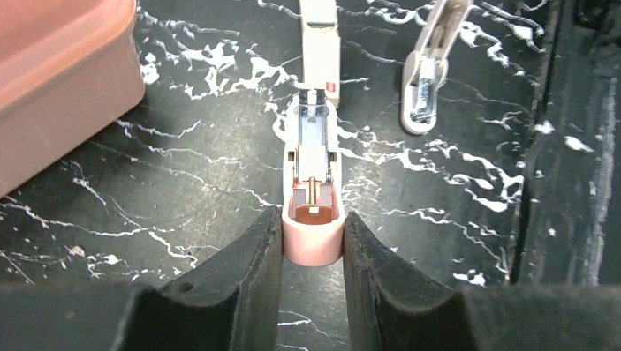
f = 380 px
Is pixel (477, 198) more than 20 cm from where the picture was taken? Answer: Yes
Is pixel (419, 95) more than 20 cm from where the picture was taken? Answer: Yes
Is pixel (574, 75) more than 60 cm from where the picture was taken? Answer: No
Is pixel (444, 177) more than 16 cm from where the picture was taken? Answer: Yes
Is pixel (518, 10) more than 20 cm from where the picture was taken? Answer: Yes
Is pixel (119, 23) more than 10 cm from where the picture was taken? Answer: Yes
